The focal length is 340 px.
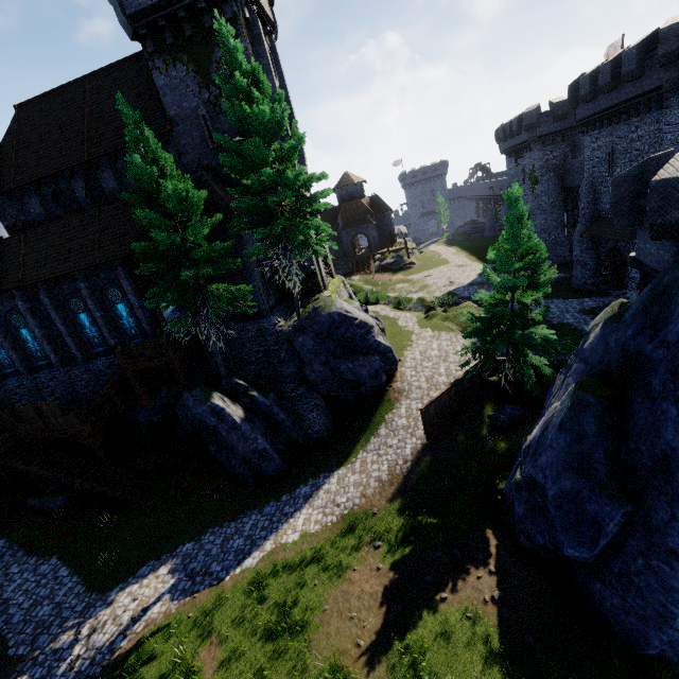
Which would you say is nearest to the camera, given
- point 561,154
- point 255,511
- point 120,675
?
point 120,675

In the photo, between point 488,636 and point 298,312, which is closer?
point 488,636

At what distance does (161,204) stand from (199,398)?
32.1 ft

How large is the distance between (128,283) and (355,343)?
1440 cm

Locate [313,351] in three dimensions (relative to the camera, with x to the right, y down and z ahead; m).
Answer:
(-1.42, 0.67, 18.59)

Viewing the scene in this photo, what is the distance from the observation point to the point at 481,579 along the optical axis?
38.7 ft

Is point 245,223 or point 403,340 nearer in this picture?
point 245,223

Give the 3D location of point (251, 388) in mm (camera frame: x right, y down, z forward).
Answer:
(-5100, 2874, 19781)

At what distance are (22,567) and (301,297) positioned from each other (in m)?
20.7

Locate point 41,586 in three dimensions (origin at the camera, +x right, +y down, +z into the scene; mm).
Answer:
(-14217, 11784, 16219)

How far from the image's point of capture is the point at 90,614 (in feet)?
48.2

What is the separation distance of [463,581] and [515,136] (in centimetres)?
4748

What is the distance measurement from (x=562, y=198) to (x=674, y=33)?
22749mm

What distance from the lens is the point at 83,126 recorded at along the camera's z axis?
2173 centimetres

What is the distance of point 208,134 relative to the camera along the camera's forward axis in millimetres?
20156

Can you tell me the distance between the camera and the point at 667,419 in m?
8.76

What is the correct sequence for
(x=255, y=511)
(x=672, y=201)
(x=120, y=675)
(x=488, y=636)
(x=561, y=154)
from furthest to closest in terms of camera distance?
(x=561, y=154) > (x=255, y=511) > (x=120, y=675) > (x=488, y=636) > (x=672, y=201)

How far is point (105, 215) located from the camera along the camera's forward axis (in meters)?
20.9

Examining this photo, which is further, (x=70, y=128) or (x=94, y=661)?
(x=70, y=128)

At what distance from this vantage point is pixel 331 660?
35.9ft

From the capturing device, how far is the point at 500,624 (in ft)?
34.4

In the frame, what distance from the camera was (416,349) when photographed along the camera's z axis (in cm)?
2400

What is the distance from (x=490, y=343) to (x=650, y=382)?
391 inches
